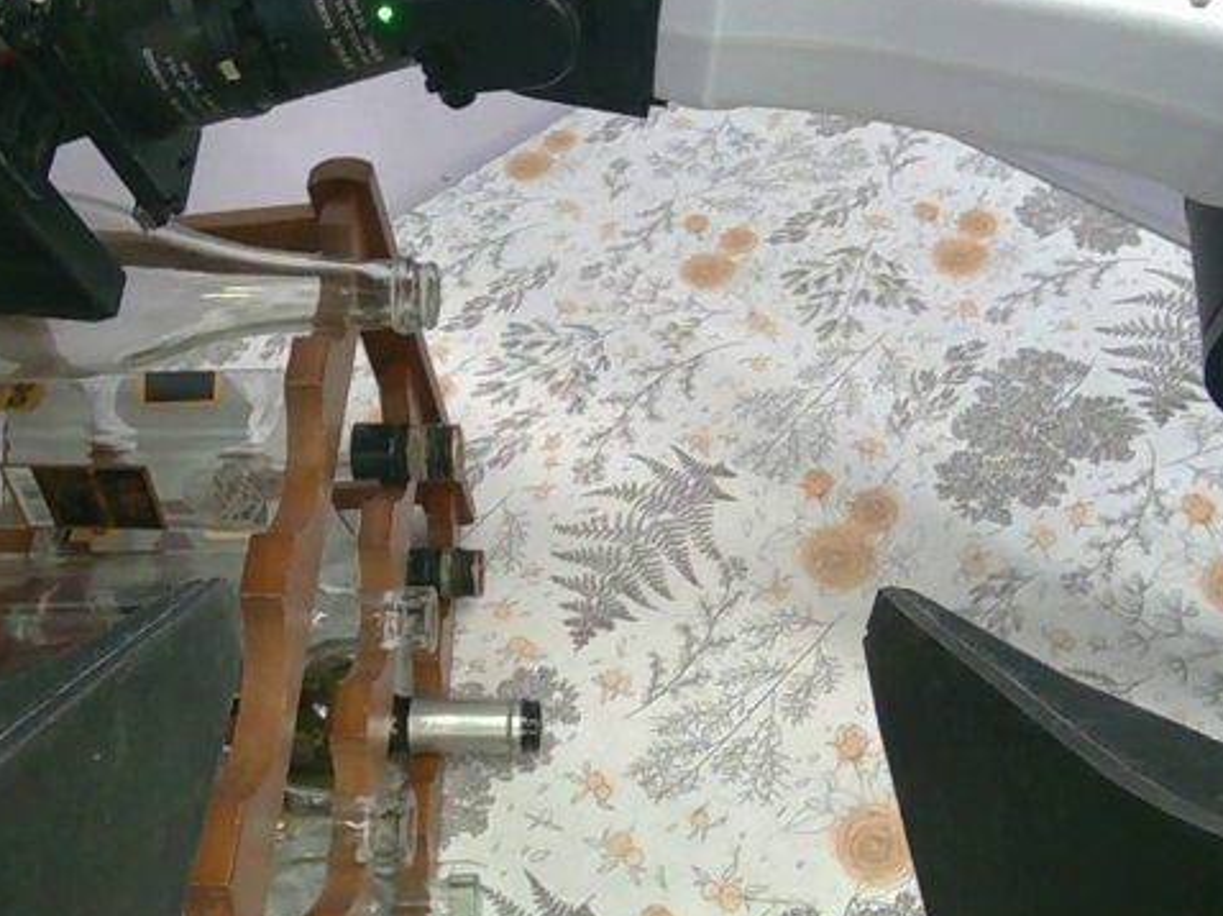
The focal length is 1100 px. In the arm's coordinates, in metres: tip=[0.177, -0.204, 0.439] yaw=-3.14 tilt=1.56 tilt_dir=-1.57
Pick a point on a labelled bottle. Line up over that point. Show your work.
Labelled bottle: pixel (134, 454)
Where the gripper would land: below the picture
Error right in the picture ~ -0.236 m
Error up in the picture ~ 0.256 m
Picture right, in the arm's axes = (cos(yaw), sin(yaw)) = (cos(-3.14), sin(-3.14)) = (-1.000, -0.002)
Picture up, in the arm's axes = (-sin(yaw), cos(yaw)) = (0.002, -1.000)
Move = error right * picture right + error up * picture up = -0.236 * (-1.000, -0.002) + 0.256 * (0.002, -1.000) = (0.237, -0.256) m
New position = tip + move = (0.177, -0.204) + (0.237, -0.256) = (0.414, -0.460) m
Distance to move = sqrt(0.237**2 + (-0.256)**2) = 0.349 m
Lined up before moving (within 0.02 m)? 0.349 >= 0.02, so no
